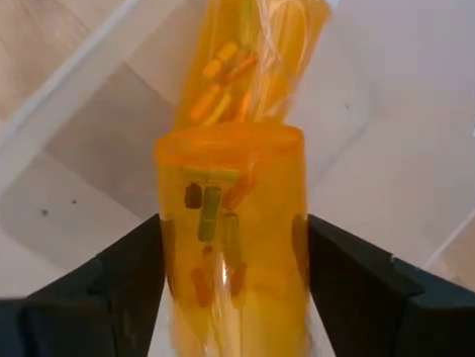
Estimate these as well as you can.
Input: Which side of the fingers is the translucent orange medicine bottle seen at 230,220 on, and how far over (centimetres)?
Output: Left: 0.4cm
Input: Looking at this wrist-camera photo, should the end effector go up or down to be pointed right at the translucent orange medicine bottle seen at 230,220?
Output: Up
